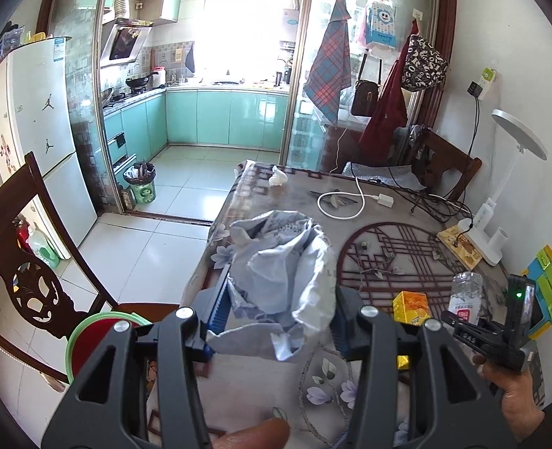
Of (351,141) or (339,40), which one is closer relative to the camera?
(339,40)

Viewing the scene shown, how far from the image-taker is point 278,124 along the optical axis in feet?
7.861

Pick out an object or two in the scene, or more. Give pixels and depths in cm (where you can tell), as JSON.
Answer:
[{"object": "green bin", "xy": [143, 182], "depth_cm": 148.9}, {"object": "crumpled white tissue", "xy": [278, 176], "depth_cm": 58.0}, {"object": "wooden chair", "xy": [35, 276]}, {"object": "white cable", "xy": [339, 204]}, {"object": "table", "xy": [388, 247], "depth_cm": 45.7}, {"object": "crumpled pale blue paper bag", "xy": [280, 272], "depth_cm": 8.9}]

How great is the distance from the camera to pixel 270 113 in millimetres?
2302

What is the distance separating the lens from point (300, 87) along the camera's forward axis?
3.037 ft

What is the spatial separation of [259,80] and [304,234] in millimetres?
2957

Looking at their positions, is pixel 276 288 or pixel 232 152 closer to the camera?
pixel 276 288

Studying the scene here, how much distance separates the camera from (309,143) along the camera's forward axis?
114.2 cm

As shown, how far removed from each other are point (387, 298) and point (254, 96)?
7.996 feet

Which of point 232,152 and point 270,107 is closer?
point 270,107

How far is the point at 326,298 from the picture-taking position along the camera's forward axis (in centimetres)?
8.5

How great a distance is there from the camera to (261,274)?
9.0cm

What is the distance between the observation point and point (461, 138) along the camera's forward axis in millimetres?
672

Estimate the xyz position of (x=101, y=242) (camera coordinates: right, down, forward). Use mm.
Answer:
(-1271, 150, 1242)

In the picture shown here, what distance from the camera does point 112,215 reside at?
1466 mm

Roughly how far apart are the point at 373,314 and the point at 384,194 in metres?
0.647

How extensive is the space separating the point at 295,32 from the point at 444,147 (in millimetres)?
2405

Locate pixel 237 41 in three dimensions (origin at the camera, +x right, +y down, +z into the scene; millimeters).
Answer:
(-504, -2312, 2078)
